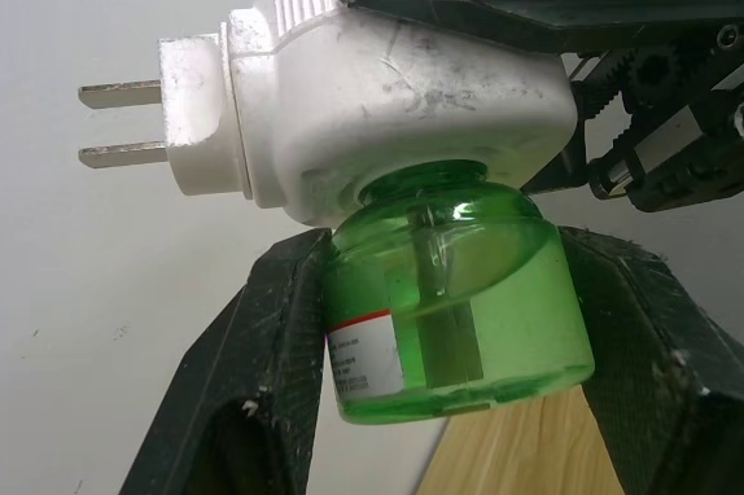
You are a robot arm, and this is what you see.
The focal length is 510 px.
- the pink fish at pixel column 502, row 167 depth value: not visible
- the green liquid bottle at pixel column 449, row 314 z-depth: 3 inches
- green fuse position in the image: no green fuse in view
